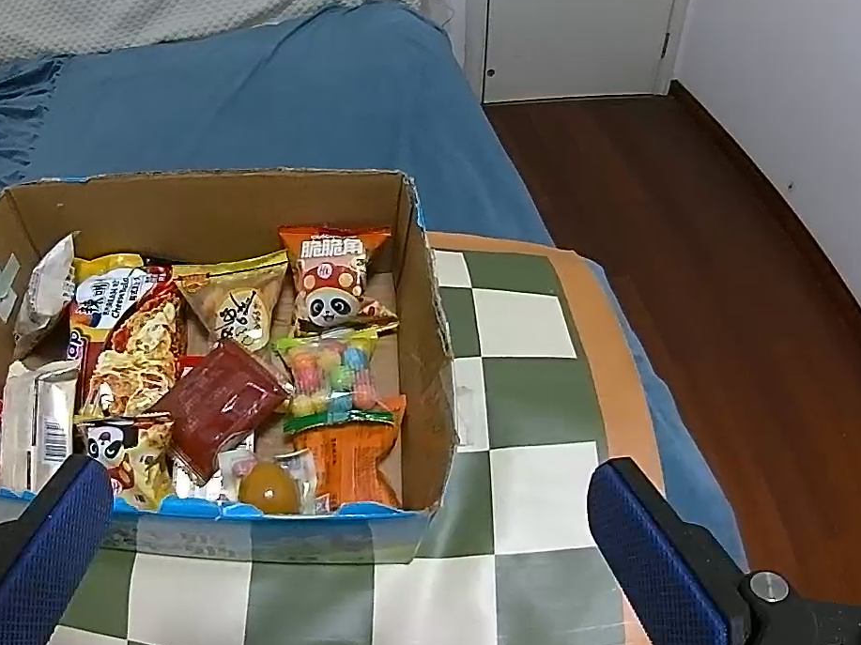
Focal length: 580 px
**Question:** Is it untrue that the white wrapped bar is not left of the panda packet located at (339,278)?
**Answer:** yes

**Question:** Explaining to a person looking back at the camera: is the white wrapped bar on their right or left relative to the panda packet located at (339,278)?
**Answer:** right

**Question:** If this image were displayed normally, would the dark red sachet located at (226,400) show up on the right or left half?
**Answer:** left

